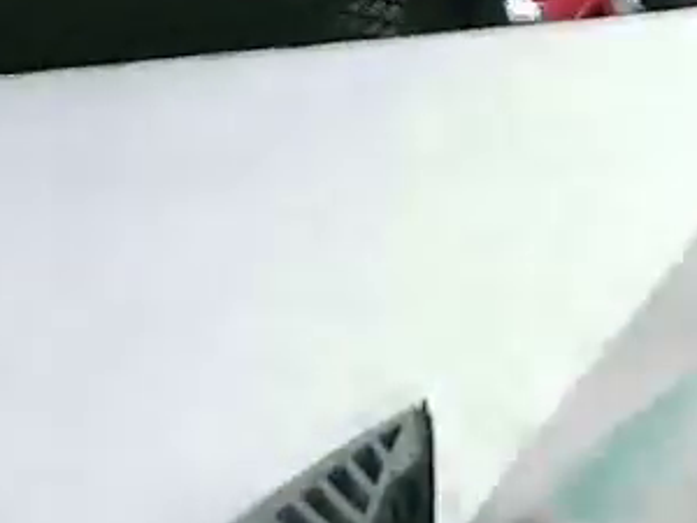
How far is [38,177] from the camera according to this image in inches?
16.15

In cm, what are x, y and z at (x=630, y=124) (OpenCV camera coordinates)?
(12.5, -6.1, 45.4)

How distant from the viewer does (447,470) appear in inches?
12.07

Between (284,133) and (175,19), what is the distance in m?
0.30

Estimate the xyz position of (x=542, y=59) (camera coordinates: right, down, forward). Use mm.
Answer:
(92, -97, 492)

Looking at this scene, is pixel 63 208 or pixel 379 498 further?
pixel 63 208

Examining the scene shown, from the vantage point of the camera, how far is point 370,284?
0.37 metres

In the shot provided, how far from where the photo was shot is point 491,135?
17.38 inches

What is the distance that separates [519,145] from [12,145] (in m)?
0.20

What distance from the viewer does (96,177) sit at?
1.348 feet

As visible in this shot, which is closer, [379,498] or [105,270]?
[379,498]

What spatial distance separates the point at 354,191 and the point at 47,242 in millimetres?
110

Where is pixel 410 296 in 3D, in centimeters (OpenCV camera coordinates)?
(2.1, 1.2, 36.7)

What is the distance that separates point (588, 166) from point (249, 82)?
15.1 cm

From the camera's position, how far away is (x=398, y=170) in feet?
1.38

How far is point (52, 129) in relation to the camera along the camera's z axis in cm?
43.4

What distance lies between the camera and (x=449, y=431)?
0.32 metres

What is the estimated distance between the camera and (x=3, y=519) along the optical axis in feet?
0.98

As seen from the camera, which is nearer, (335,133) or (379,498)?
(379,498)

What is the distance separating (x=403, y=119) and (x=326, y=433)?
172 mm

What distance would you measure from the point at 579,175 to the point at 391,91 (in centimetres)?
9.5
